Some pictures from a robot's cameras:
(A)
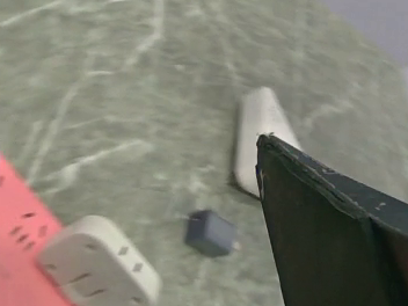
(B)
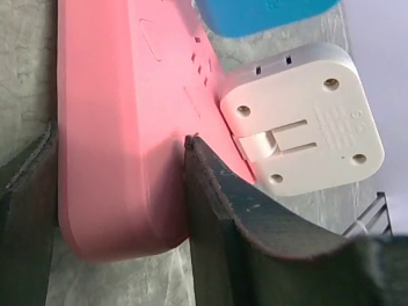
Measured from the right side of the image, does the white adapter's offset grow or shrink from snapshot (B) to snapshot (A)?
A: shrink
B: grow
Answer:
B
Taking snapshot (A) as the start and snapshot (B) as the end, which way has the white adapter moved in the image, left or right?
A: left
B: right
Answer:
B
